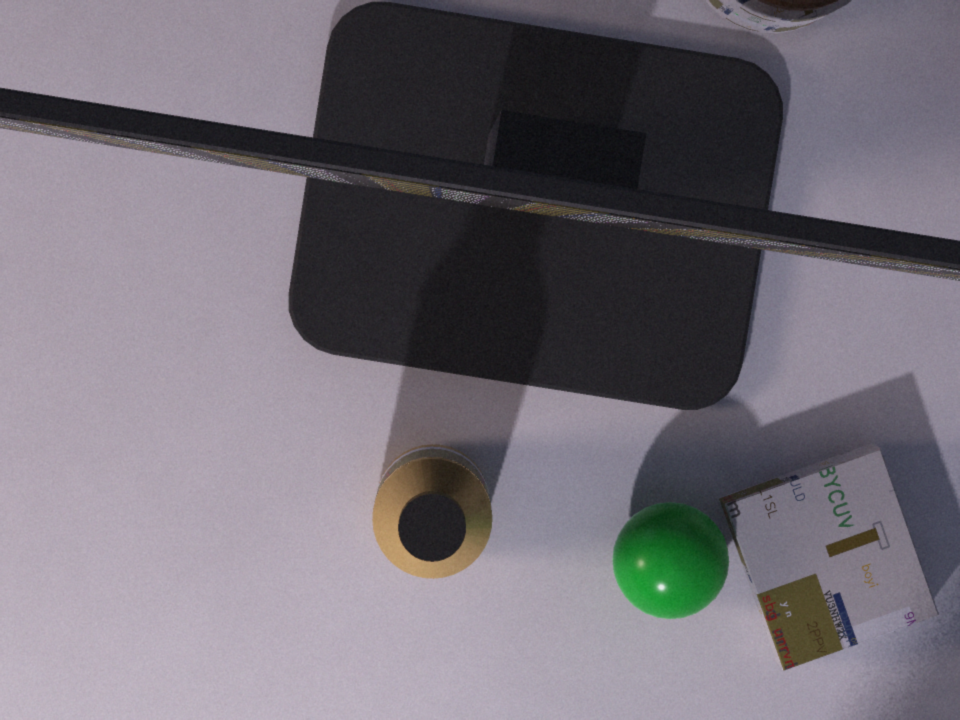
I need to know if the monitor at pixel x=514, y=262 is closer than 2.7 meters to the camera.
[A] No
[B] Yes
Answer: B
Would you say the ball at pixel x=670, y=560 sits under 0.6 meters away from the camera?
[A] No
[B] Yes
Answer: A
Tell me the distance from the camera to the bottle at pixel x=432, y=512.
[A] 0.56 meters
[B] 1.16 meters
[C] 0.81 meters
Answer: B
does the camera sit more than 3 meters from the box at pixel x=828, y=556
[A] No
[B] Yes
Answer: A
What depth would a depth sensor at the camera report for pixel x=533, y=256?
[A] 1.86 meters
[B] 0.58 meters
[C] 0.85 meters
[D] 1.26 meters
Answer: D
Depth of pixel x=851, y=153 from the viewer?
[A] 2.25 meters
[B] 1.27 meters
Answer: B
